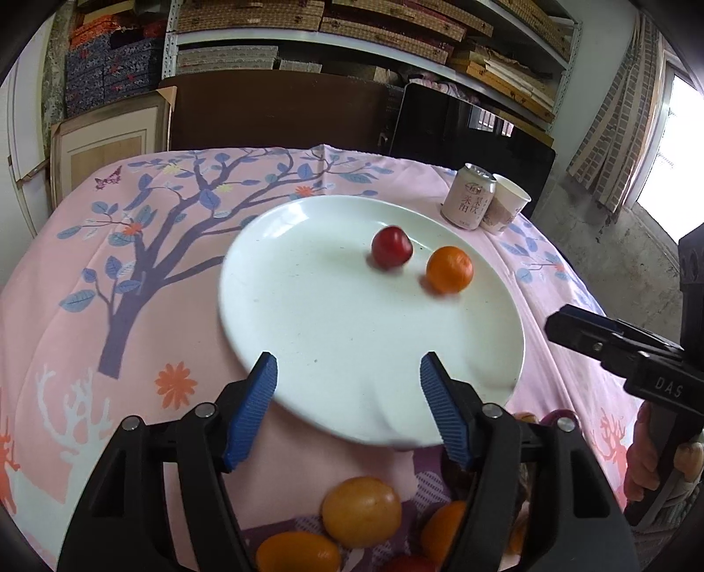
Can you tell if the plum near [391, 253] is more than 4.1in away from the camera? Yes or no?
Yes

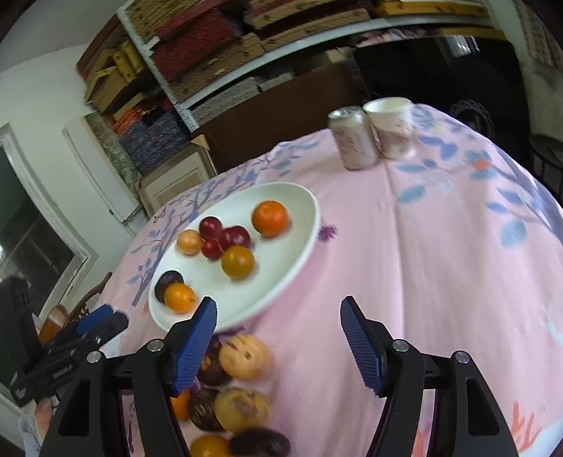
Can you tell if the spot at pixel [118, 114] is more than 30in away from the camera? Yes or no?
Yes

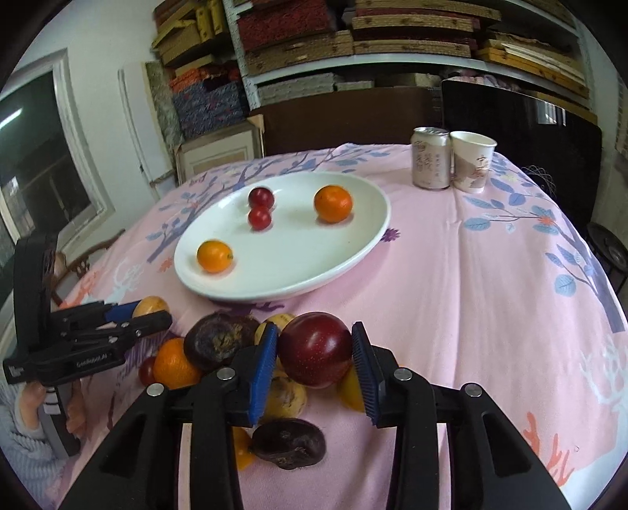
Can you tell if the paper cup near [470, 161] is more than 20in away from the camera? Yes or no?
No

